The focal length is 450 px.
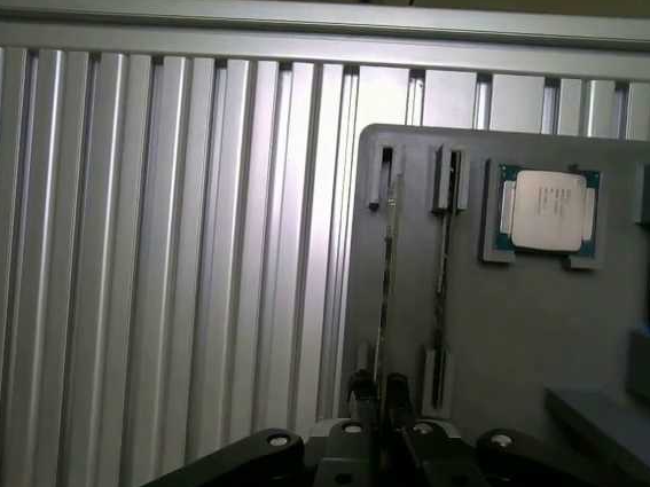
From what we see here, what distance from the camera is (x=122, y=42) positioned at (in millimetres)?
287

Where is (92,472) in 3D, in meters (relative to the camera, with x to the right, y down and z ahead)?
(-0.144, 0.142, 0.278)

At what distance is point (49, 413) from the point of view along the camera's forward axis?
0.281m

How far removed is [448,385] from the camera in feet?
0.763

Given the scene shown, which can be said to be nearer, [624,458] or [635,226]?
[624,458]

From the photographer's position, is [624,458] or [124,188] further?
[124,188]

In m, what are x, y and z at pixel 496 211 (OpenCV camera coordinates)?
(0.095, -0.018, 0.246)

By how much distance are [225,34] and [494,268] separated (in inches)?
8.42

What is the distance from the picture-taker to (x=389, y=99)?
27.1 centimetres

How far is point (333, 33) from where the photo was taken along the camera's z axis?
28.3 centimetres

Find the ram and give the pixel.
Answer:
(388, 266)

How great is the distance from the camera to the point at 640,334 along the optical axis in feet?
0.772

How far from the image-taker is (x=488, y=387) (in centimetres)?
25.0

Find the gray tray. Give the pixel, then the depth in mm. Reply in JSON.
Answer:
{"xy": [514, 323], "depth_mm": 250}

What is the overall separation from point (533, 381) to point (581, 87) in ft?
0.569

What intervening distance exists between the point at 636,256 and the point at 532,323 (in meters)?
0.070

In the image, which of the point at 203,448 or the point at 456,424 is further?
the point at 203,448

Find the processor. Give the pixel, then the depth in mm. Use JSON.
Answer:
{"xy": [548, 211], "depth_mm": 238}

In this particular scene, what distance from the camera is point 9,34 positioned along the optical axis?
29.4cm

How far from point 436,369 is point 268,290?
4.25 inches
